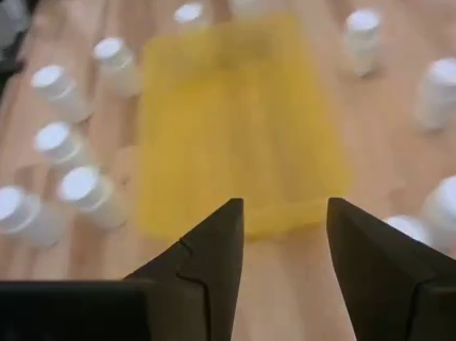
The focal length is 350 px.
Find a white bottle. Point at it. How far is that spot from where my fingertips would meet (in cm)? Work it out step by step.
Where the fingertips would meet: at (287, 211), depth ≈ 10.9 cm
White bottle: at (54, 85), depth ≈ 40.0 cm
Forward = object depth - fingertip depth = 40.0 - 10.9 = 29.1 cm
Right of the fingertips ≈ -24.2 cm
Down from the fingertips ≈ -9.7 cm
Straight-line distance = √(forward² + right² + down²) = √(29.1² + (-24.2)² + (-9.7)²) = 39.1 cm
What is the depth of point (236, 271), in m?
0.089
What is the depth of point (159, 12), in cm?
56.6
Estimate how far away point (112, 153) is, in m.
0.416
